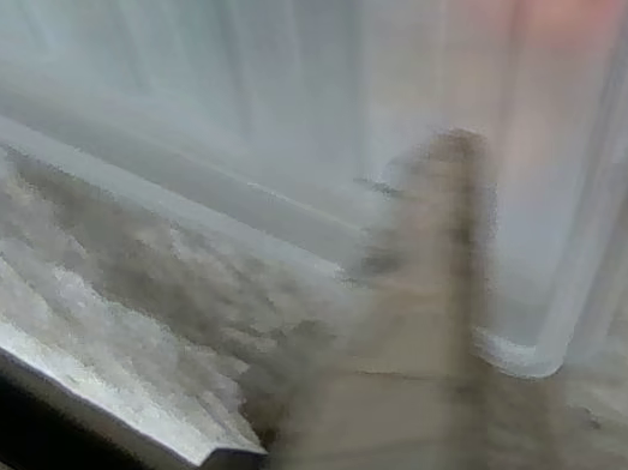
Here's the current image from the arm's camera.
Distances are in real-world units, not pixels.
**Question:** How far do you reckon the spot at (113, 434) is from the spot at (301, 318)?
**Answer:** Close to 68.8 cm.

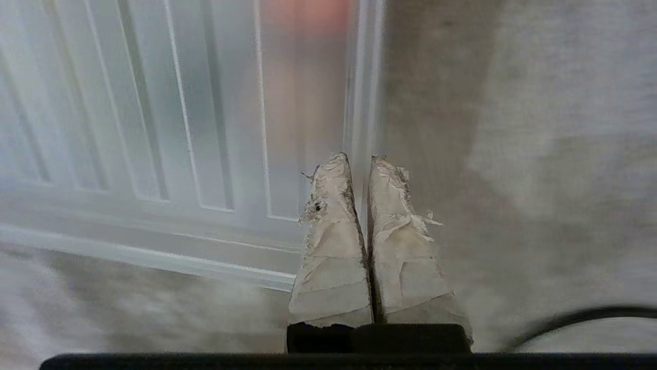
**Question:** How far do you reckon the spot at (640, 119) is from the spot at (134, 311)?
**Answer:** Close to 52.7 cm.

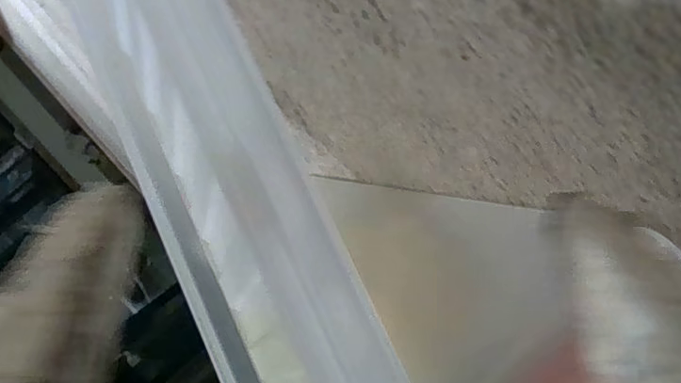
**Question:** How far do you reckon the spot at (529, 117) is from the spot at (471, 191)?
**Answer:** Close to 5.8 cm.

